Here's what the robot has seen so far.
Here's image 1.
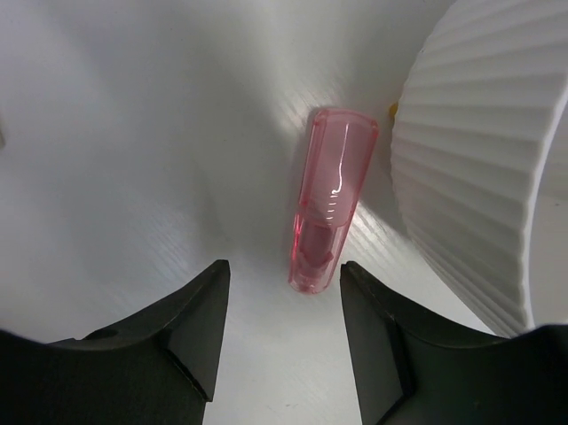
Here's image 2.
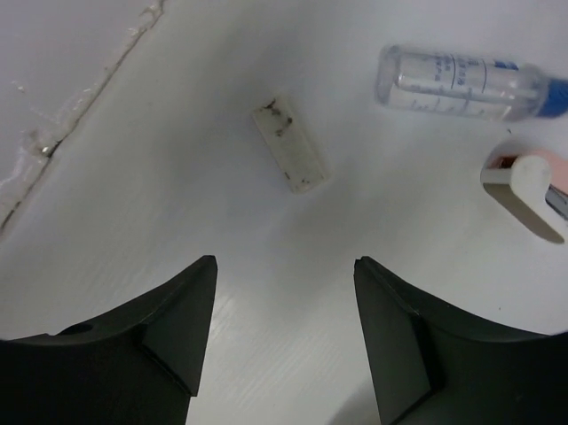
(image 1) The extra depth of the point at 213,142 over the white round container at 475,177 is 2.5 in.
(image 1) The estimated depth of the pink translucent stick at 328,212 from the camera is 6.0 in.
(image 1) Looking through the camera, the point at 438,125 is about 3.8 in away.
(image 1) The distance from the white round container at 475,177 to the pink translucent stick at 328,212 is 3.0 in.
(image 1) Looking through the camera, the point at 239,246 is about 6.4 in away.
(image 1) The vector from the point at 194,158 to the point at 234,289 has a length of 2.6 in.
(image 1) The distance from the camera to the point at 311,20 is 5.3 in.
